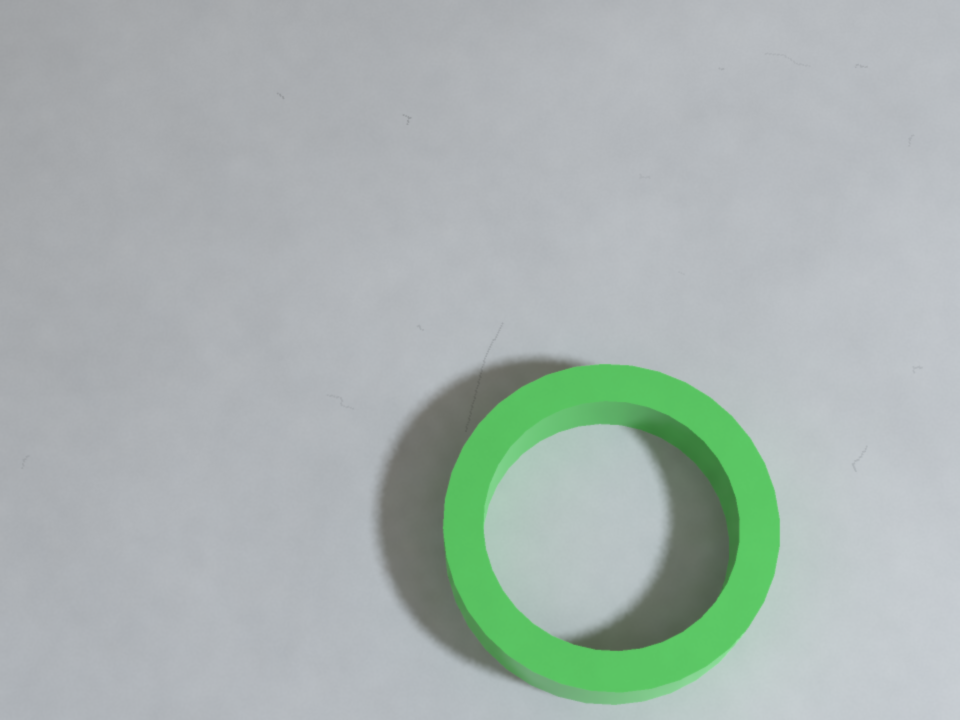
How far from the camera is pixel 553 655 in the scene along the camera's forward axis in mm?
537

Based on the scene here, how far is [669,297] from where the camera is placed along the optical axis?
599mm

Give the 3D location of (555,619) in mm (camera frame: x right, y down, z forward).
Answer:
(23, 79, 565)

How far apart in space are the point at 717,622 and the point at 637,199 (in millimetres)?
148

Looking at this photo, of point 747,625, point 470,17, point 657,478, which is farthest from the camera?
point 470,17

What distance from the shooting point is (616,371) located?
565 mm

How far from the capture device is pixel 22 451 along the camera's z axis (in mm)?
581

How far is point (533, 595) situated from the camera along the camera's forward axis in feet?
1.861

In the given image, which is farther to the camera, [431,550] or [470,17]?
[470,17]

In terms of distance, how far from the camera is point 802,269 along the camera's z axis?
60.2 centimetres

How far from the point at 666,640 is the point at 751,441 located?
66 mm

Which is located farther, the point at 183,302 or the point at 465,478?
the point at 183,302

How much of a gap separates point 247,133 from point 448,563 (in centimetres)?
16.7

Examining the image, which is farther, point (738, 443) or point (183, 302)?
point (183, 302)

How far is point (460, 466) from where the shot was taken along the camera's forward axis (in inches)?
21.87

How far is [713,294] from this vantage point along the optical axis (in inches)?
23.60

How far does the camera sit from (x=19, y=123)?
0.618 metres

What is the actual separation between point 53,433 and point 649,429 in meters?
0.187

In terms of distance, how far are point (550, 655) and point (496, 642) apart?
16mm

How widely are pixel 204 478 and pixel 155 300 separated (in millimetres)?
62

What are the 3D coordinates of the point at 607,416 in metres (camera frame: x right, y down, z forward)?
(0.040, 0.018, 0.577)

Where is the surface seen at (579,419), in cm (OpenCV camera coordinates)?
(3.1, 1.8, 57.7)

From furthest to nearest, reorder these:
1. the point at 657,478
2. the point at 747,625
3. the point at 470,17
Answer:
the point at 470,17, the point at 657,478, the point at 747,625
